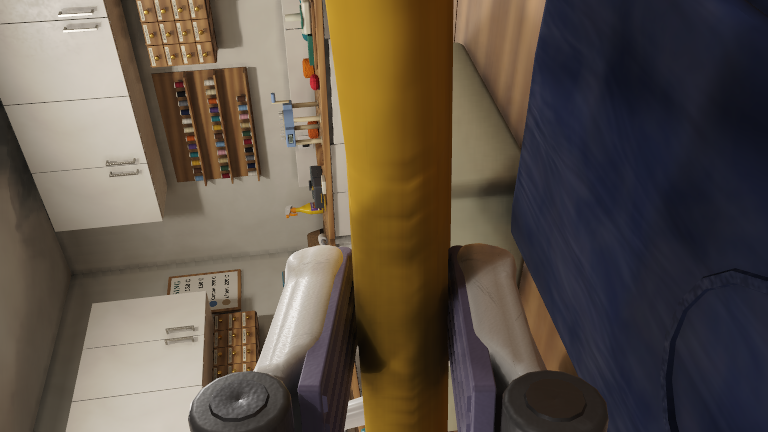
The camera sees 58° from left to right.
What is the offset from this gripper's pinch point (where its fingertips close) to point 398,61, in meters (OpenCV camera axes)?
(-0.001, -0.044, -0.042)

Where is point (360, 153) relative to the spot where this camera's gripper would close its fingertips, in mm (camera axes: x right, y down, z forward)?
(-7, -33, -31)

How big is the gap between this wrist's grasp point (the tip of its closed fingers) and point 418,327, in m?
0.013

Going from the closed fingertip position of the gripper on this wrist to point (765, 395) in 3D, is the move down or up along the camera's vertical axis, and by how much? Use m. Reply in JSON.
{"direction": "down", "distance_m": 0.034}

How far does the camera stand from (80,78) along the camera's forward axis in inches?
123.65

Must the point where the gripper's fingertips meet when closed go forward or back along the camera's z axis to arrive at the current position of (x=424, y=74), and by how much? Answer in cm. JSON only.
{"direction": "back", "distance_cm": 3.8}

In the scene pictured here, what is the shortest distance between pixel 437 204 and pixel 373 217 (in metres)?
0.011

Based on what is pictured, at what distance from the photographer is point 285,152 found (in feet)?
13.017

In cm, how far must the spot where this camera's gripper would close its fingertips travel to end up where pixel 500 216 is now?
35.7

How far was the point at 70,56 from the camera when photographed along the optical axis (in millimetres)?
3067

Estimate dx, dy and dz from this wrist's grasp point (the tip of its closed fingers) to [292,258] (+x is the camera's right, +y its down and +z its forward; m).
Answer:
(-0.021, -0.015, 0.003)

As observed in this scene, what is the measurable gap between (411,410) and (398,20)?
0.077 meters

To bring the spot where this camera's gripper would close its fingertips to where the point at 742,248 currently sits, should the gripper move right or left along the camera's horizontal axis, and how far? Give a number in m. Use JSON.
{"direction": "right", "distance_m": 0.114}

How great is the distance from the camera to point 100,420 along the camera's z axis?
3.150m

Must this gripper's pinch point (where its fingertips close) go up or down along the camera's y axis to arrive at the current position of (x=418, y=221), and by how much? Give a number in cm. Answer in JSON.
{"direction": "up", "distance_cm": 2.3}

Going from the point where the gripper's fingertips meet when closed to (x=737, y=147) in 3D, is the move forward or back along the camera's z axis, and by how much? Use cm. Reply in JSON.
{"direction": "forward", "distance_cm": 8.9}

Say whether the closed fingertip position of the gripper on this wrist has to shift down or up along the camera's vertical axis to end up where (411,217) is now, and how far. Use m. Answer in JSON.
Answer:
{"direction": "up", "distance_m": 0.023}

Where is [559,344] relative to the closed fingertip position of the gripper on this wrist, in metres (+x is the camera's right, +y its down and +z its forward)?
(0.116, 0.064, 0.334)

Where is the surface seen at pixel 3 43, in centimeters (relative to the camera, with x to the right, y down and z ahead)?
(-164.5, -74.6, 298.1)
